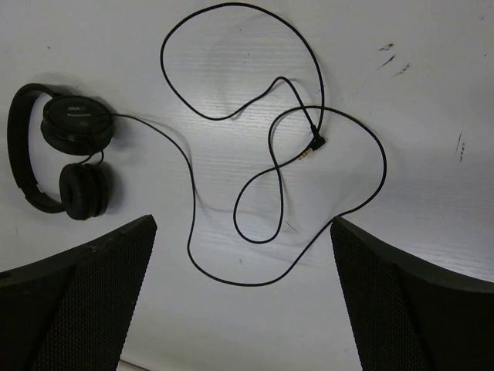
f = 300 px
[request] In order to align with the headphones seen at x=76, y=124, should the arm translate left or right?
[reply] left
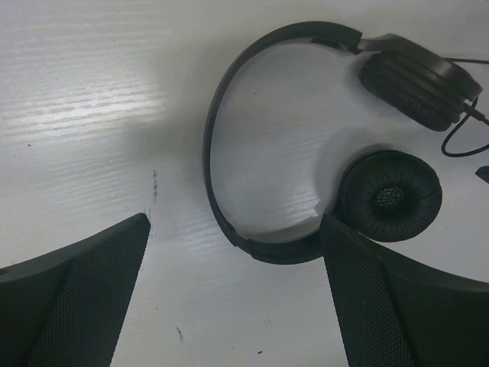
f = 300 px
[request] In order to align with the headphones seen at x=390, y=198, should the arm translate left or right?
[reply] right
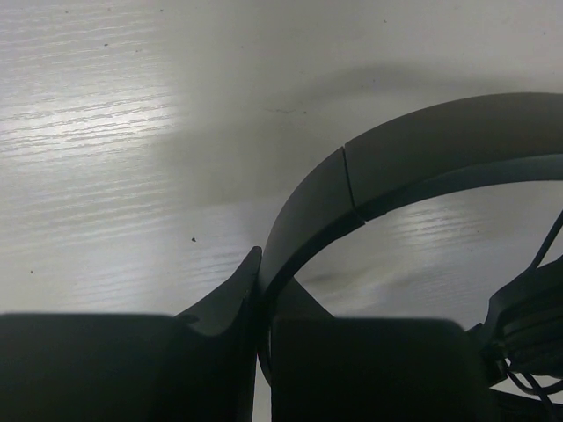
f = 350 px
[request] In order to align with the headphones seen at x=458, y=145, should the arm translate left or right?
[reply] right
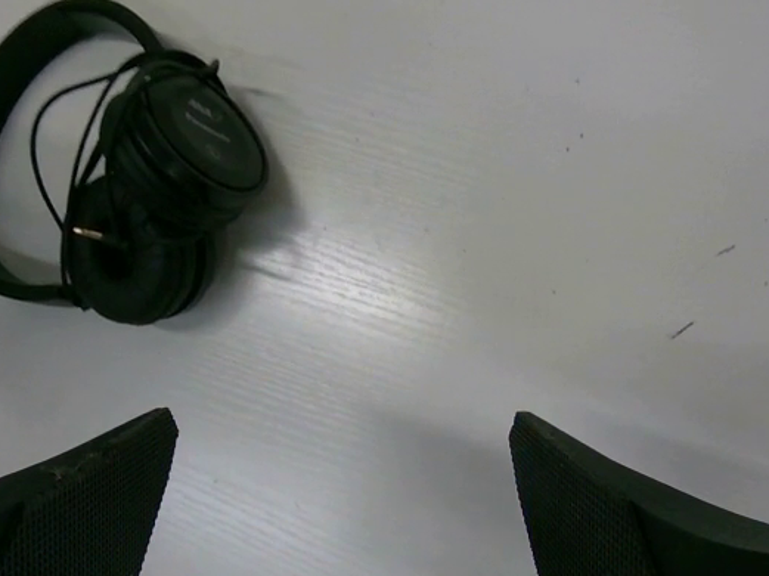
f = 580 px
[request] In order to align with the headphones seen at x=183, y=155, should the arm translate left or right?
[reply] left
